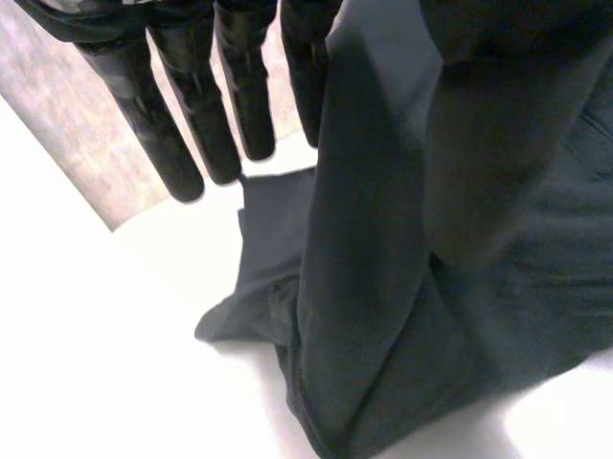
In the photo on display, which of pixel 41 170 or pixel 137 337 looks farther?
pixel 41 170

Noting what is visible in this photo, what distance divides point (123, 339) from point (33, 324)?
0.435 feet

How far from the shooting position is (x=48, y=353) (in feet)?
1.420

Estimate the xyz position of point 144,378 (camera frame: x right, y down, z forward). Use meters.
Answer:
(-0.161, 0.144, 0.369)

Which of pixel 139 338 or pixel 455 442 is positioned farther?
pixel 139 338

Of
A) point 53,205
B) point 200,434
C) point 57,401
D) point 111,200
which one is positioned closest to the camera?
point 200,434

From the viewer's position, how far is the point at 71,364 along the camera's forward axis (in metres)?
0.410

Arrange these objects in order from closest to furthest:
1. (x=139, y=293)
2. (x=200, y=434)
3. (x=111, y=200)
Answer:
(x=200, y=434) → (x=139, y=293) → (x=111, y=200)

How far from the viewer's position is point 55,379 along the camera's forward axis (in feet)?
1.311

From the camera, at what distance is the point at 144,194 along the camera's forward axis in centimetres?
72.4

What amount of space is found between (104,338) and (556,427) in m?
0.436

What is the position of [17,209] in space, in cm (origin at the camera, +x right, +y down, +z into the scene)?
(-40.4, -3.2, 51.9)

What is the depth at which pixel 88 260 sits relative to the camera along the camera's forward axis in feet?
1.979

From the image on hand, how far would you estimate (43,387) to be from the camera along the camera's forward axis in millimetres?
395

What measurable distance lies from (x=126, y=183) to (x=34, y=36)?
26.4 centimetres

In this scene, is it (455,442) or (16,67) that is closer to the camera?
(455,442)

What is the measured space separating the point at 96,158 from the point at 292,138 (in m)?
0.362

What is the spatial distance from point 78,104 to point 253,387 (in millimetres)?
590

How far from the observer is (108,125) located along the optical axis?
0.665 m

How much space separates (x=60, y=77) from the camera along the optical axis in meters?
0.623

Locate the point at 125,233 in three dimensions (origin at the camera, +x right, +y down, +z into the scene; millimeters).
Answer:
(-317, 2, 654)

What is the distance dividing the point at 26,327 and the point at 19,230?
142 millimetres

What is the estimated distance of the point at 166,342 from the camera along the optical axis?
0.395 metres
